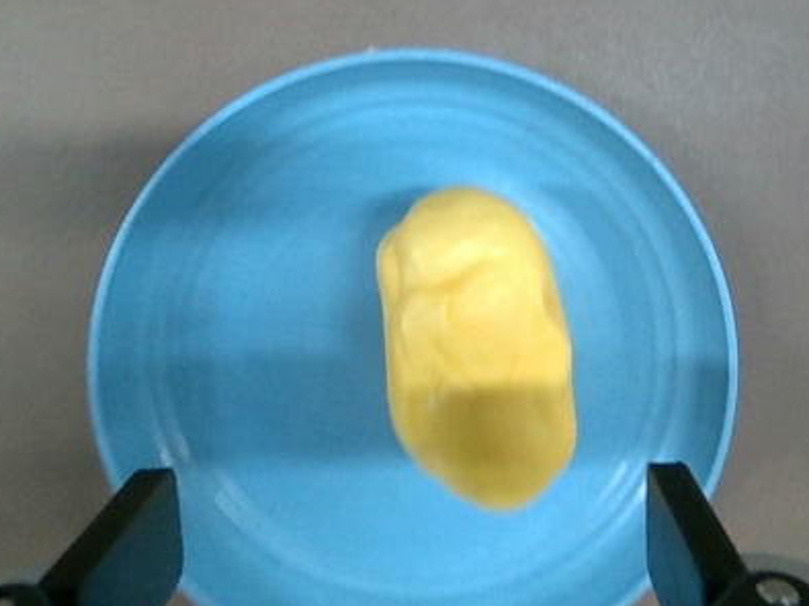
* **the flat blue plate located at (x=236, y=314) offset from gripper (L/R) (m; positive means right):** -0.062
